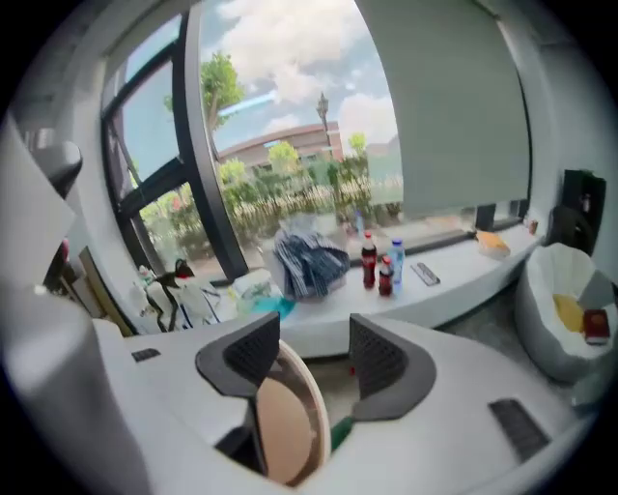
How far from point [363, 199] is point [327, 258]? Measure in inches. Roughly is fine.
14 inches.
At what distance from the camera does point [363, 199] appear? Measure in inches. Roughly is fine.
26 inches.
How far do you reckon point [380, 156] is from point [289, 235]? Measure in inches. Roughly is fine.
21 inches.
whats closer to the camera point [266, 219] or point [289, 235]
Point [289, 235].
